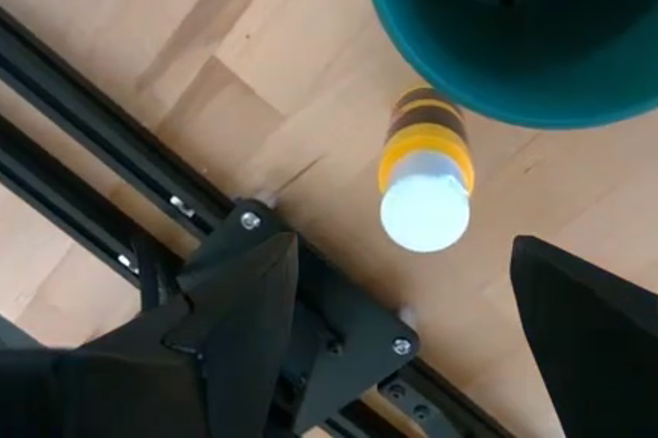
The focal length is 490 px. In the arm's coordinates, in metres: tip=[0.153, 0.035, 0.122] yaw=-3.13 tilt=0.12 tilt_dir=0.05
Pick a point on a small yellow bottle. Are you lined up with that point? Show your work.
Small yellow bottle: pixel (425, 175)
Going straight down, the gripper lands at: (408, 187)
Error right in the image ≈ 0.005 m
Error up in the image ≈ 0.003 m
Image right, in the arm's axes = (cos(yaw), sin(yaw)) = (cos(-3.13), sin(-3.13)) = (-1.000, -0.012)
Image up, in the arm's axes = (-sin(yaw), cos(yaw)) = (0.012, -1.000)
Move = error right · image right + error up · image up = 0.005 · (-1.000, -0.012) + 0.003 · (0.012, -1.000) = (-0.005, -0.003) m
Goal = tip + move = (0.153, 0.035) + (-0.005, -0.003) = (0.148, 0.032) m
Length of the move = √((-0.005)² + (-0.003)²) = 0.006 m
Lined up (within 0.02 m)? 0.006 < 0.02, so yes
